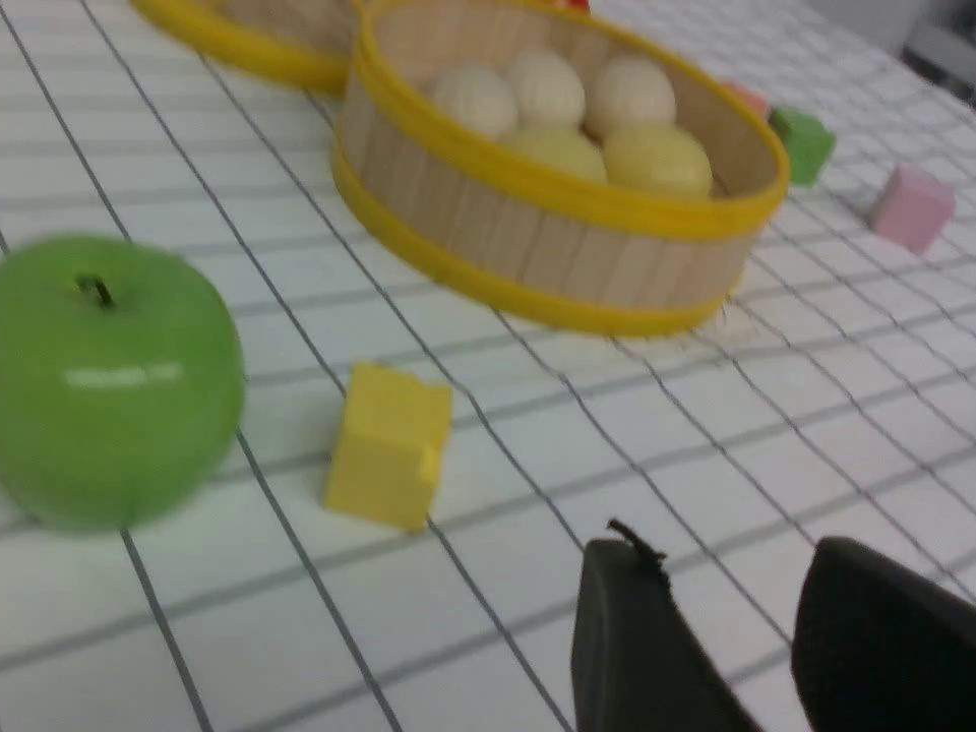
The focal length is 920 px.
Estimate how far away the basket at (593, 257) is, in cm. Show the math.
Actual size ≈ 19.3 cm
Opposite edges: (346, 98), (759, 231)
Size in pixels = sqrt((759 - 346)^2 + (231 - 98)^2) = 434 px
Depth = focal length * actual size / size in pixels = 920 * 19.3 / 434 = 40.9 cm
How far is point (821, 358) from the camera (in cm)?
44.0
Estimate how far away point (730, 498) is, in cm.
34.7
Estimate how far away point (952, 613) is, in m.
0.096
